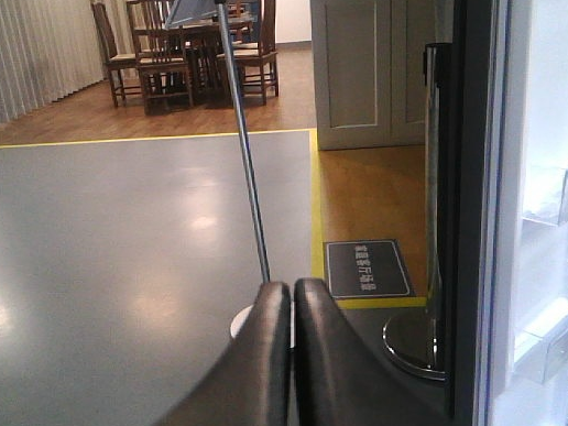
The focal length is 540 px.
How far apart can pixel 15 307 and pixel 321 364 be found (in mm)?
2223

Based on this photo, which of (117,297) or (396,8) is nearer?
(117,297)

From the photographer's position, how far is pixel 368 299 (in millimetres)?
1890

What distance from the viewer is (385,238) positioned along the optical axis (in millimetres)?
2321

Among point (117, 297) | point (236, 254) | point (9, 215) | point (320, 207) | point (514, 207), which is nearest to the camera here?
point (514, 207)

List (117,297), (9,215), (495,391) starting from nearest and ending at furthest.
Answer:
(495,391) → (117,297) → (9,215)

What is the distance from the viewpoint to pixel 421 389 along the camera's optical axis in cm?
145.2

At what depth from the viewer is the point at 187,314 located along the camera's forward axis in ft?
6.240

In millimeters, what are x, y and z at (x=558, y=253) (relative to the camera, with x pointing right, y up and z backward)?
(485, -71, -974)

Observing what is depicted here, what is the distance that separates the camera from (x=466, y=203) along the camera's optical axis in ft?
2.641

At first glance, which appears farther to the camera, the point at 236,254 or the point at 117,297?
the point at 236,254

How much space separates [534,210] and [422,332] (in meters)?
0.941

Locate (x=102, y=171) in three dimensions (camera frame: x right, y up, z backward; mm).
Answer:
(-1161, 270, -3518)

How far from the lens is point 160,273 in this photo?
2.189 m

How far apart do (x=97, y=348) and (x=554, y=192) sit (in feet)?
4.810

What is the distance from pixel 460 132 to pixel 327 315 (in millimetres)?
734

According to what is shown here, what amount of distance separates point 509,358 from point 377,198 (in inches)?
75.09

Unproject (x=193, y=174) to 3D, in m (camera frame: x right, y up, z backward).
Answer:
(-0.551, 0.233, -3.303)

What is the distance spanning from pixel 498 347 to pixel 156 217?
6.903ft

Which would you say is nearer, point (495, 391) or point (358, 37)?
point (495, 391)

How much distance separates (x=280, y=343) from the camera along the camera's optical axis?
0.090 m

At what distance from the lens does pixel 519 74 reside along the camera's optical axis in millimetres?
706

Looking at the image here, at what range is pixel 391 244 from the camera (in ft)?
7.394
